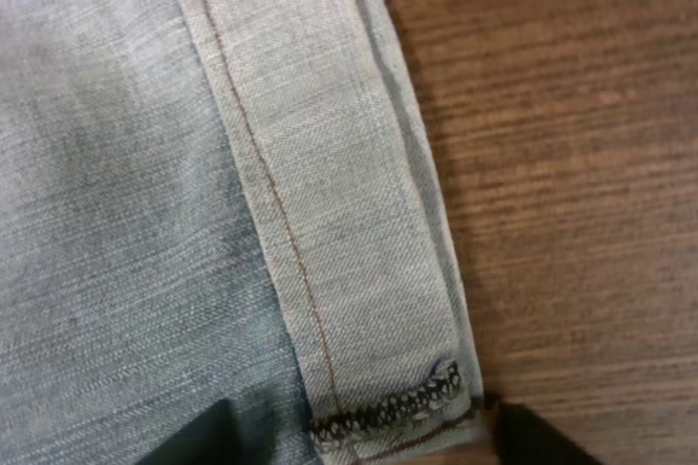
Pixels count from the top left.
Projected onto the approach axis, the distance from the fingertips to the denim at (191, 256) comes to 1.8 centimeters.
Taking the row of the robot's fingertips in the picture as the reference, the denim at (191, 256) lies above it.
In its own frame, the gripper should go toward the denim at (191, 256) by 4.0 centimeters left and 2.9 centimeters up.
